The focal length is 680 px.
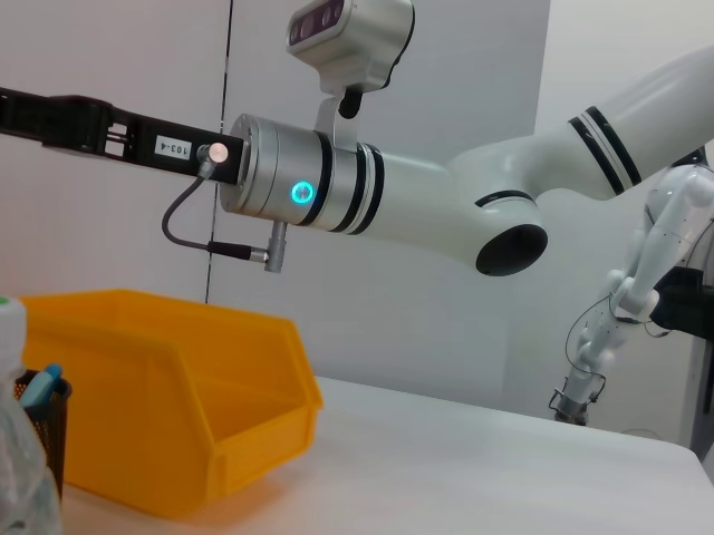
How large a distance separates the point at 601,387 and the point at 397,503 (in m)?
1.542

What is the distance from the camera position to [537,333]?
2659 mm

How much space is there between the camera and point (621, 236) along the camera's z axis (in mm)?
2556

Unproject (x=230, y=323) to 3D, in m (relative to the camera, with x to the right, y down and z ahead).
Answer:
(-0.096, 0.043, 0.549)

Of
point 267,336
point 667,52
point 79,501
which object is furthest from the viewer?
point 667,52

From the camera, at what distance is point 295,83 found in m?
0.873

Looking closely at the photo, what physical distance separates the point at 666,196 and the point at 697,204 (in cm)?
14.5

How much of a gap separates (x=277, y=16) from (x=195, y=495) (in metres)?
0.650

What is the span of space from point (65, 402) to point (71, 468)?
0.148 meters

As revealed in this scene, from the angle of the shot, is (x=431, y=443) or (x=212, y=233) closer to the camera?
(x=431, y=443)

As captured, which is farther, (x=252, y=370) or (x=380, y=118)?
(x=380, y=118)

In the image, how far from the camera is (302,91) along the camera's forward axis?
87.1 centimetres

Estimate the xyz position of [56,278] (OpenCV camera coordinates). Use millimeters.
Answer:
(-292, 8, 683)

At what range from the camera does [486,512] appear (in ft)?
1.644

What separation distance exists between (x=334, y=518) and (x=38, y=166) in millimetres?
436

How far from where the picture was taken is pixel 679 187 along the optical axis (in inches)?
69.48

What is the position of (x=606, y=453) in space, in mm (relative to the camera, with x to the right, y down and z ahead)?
(249, 178, 666)

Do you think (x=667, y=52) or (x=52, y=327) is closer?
(x=52, y=327)

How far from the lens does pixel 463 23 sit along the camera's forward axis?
81.3 cm

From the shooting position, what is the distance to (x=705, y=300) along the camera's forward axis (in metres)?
1.838

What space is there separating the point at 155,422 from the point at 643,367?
2236mm

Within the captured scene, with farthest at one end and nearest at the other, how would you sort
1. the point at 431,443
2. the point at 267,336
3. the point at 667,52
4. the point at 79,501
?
the point at 667,52 → the point at 431,443 → the point at 267,336 → the point at 79,501

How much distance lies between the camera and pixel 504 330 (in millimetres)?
823
